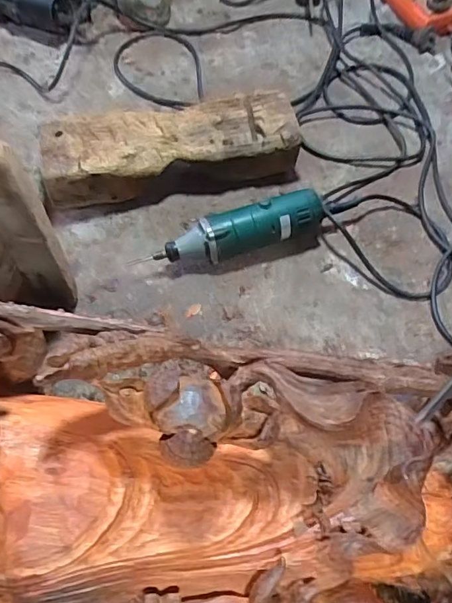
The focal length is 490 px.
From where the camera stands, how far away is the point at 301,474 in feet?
0.78

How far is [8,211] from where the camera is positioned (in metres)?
0.43

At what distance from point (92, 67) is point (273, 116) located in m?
0.34

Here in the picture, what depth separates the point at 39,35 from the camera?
2.762 ft

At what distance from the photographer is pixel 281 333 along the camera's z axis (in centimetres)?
56.7

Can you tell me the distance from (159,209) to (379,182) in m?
0.30

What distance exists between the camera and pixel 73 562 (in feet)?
0.65

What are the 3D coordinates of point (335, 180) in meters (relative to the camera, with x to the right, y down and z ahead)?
(0.151, -0.164, 0.702)

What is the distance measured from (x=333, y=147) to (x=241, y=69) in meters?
0.23

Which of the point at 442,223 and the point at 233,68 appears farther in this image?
the point at 233,68

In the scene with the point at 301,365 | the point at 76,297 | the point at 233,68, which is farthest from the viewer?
the point at 233,68

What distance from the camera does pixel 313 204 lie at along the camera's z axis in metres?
0.60

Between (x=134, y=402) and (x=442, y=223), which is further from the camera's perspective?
(x=442, y=223)

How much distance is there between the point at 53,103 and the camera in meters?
0.77

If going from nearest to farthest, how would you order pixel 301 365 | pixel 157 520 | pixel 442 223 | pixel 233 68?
1. pixel 157 520
2. pixel 301 365
3. pixel 442 223
4. pixel 233 68

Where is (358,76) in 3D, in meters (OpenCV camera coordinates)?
(0.211, -0.356, 0.831)

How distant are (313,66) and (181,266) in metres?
0.46

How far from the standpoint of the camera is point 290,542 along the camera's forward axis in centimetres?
22.2

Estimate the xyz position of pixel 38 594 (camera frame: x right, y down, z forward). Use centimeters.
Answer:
(-8.0, 12.5, 19.3)

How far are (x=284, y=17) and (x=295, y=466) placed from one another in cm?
88.6

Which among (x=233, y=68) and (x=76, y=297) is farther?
(x=233, y=68)

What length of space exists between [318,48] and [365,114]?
0.18 meters

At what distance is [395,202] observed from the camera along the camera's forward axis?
2.210 feet
